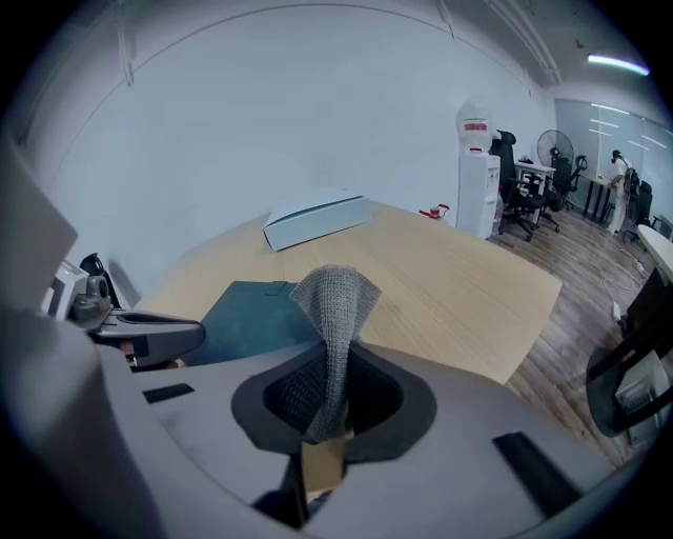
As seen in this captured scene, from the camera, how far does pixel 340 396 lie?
87 millimetres

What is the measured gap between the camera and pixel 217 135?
60.3 centimetres

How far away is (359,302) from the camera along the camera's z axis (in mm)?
109

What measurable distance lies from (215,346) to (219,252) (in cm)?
47.0

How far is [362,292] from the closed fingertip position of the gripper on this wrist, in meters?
0.039

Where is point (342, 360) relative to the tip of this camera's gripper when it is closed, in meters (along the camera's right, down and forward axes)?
(0.008, 0.008, -0.017)

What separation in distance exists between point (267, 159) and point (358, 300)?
98.2 cm

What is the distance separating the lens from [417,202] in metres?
1.166

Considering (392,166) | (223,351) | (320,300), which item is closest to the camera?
(320,300)

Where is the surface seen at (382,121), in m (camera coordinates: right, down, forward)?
(0.268, -0.908, 0.810)

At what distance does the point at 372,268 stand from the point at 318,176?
0.868 m

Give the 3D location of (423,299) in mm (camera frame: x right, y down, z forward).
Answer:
(88, 39, 157)

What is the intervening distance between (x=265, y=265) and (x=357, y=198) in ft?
0.790

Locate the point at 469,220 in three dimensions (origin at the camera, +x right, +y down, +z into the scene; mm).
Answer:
(1230, -400, 1251)

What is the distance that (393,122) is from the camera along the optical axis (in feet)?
2.713

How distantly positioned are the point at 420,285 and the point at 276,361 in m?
0.164

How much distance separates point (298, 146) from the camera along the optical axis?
0.773m

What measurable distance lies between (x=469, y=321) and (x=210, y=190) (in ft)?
3.823

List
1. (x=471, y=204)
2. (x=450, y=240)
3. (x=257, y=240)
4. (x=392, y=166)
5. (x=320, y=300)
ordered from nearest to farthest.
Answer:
(x=320, y=300)
(x=450, y=240)
(x=257, y=240)
(x=392, y=166)
(x=471, y=204)

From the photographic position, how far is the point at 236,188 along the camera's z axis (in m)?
0.775

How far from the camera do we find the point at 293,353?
0.270ft

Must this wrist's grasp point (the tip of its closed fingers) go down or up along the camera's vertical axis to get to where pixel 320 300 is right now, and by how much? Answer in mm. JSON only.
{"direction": "up", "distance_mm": 27}

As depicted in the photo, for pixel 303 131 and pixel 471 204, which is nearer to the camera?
pixel 303 131

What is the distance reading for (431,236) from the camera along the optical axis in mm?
253

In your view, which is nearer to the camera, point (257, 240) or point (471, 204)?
point (257, 240)

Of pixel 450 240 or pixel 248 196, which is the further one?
pixel 248 196

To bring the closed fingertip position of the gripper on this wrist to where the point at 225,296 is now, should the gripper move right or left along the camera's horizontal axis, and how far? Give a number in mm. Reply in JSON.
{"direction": "left", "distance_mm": 173}
